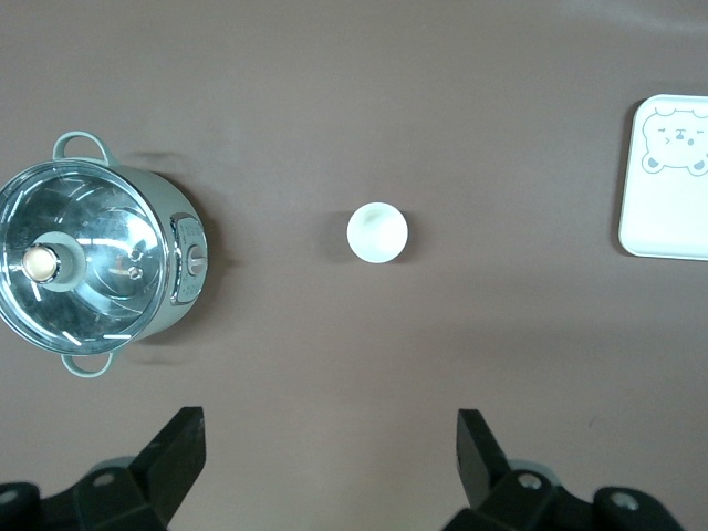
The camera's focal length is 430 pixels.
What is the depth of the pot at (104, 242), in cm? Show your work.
Actual size ≈ 26.8 cm
Edges: (8, 324), (170, 184)
Apparent size = √((170 - 8)² + (324 - 184)²) = 214 px
Distance = focal length × actual size / apparent size = 430 × 26.8 / 214 = 53.9 cm
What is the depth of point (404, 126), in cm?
61.3
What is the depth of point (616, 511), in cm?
9.2
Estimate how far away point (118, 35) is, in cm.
62.2
